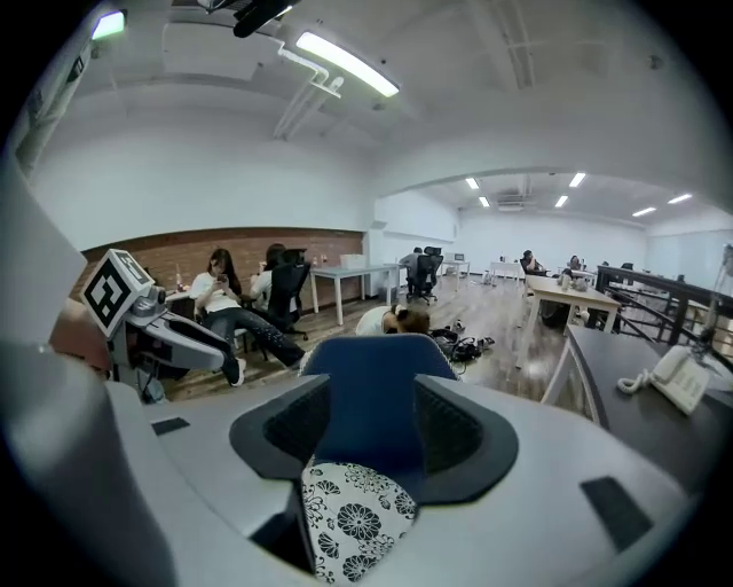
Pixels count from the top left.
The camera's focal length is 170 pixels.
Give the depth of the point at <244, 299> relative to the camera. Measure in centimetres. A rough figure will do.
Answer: 152 centimetres.
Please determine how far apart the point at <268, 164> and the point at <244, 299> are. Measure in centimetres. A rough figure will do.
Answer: 189 centimetres.
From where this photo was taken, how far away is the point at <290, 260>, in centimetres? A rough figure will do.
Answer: 157 centimetres.
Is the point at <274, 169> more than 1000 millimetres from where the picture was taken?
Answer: Yes.
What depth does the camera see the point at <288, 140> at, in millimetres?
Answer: 1942 millimetres.
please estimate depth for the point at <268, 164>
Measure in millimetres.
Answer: 1896 millimetres.
